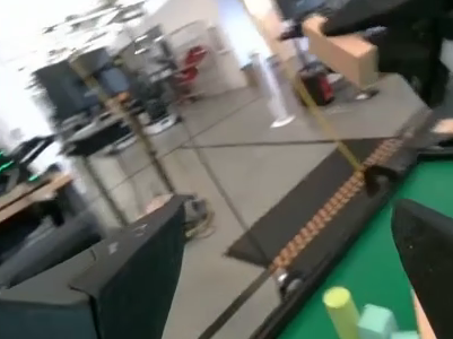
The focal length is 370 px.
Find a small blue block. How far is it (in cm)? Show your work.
Position in the image: (375, 324)
Endpoints: (360, 321), (391, 332)
Span in pixels = √((391 − 360)² + (332 − 321)²) = 33 px
Real span ≈ 3.3 cm
Distance = focal length × real span / span in pixels = 370 × 3.3 / 33 = 37.0 cm
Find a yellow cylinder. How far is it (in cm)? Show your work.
Position in the image: (340, 306)
Endpoints: (333, 321), (358, 311)
Span in pixels = √((358 − 333)² + (321 − 311)²) = 27 px
Real span ≈ 2.9 cm
Distance = focal length × real span / span in pixels = 370 × 2.9 / 27 = 39.7 cm
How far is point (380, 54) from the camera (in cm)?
27.4
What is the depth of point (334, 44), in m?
0.256
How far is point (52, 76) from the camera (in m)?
2.653
